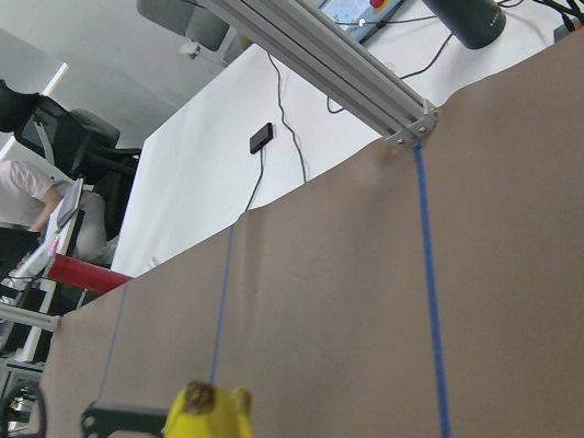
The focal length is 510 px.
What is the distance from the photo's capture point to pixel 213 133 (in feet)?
4.614

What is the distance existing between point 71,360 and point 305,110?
828mm

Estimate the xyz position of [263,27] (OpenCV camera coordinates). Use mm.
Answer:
(-28, -191, 503)

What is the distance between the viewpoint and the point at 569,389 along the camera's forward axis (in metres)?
0.404

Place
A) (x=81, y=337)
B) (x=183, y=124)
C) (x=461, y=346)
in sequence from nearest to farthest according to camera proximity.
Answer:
(x=461, y=346) < (x=81, y=337) < (x=183, y=124)

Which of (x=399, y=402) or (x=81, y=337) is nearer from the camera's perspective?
(x=399, y=402)

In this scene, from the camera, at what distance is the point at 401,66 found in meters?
0.890

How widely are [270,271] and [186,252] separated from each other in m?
0.292

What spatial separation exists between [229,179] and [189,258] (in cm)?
29.6

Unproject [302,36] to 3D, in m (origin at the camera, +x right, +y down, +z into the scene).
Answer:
(0.011, -0.186, 0.512)

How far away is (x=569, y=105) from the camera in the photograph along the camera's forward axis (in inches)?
19.48

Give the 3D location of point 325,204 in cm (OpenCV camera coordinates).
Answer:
(4.9, -2.2, 73.2)

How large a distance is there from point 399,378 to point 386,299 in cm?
9.1

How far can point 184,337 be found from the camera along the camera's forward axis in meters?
0.892

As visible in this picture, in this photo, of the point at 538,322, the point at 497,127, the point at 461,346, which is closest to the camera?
the point at 538,322

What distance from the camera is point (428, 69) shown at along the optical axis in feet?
2.726

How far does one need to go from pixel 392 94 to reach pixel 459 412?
1.131 feet

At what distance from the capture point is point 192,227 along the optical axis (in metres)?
1.273

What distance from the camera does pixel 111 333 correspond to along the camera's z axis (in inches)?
44.81

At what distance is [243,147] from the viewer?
123.4cm

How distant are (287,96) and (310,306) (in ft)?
2.061

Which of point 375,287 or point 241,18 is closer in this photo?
point 241,18
